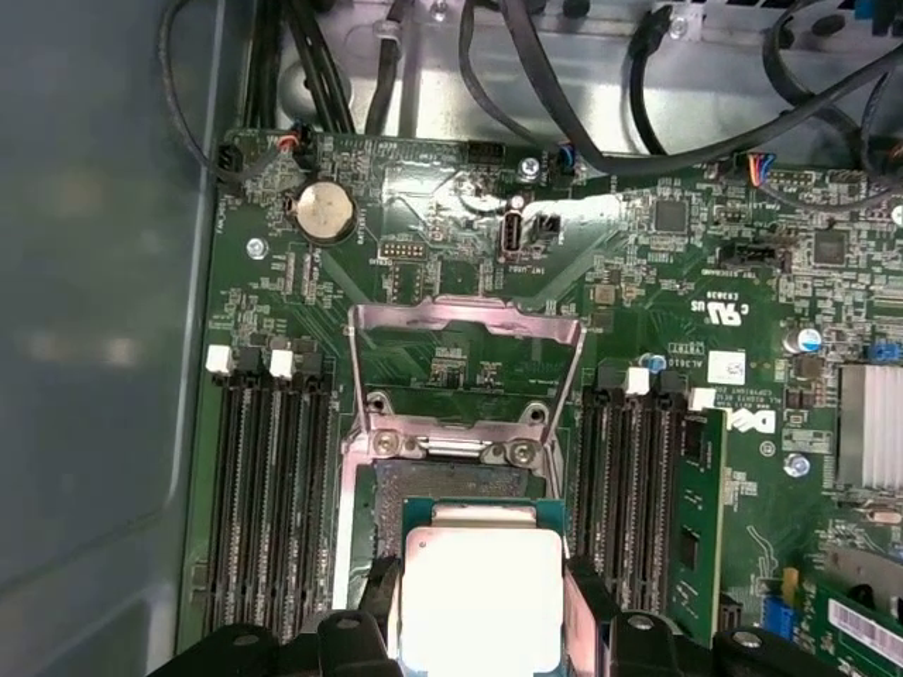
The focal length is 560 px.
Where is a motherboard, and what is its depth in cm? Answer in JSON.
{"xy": [594, 398], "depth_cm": 19.1}
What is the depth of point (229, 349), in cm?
18.0
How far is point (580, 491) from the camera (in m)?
0.193
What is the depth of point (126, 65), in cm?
14.3
